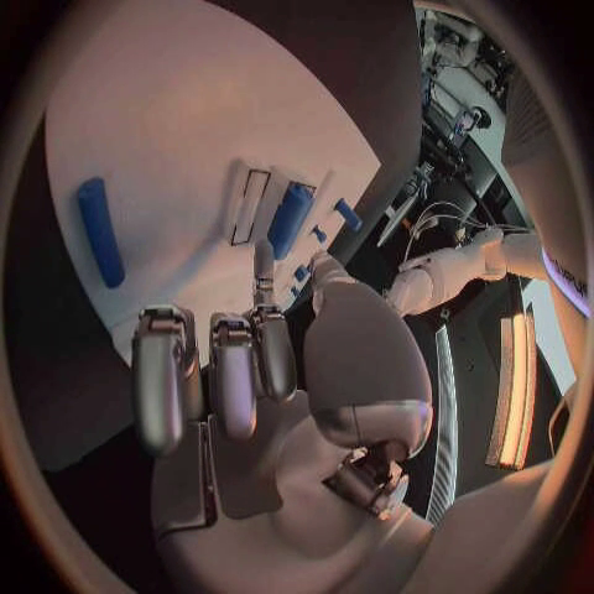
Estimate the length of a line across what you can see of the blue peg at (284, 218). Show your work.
Physical size ≈ 2.5 cm
Opposite edges: (275, 214), (301, 227)
Apparent size = √((301 − 275)² + (227 − 214)²) = 29 px
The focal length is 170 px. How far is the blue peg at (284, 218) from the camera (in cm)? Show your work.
Distance = focal length × physical size / apparent size = 170 × 2.5 / 29 = 14.7 cm
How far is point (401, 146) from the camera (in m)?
0.26
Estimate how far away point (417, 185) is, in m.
1.08
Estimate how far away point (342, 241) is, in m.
0.44
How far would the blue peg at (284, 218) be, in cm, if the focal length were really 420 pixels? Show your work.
Distance = focal length × physical size / apparent size = 420 × 2.5 / 29 = 36.2 cm
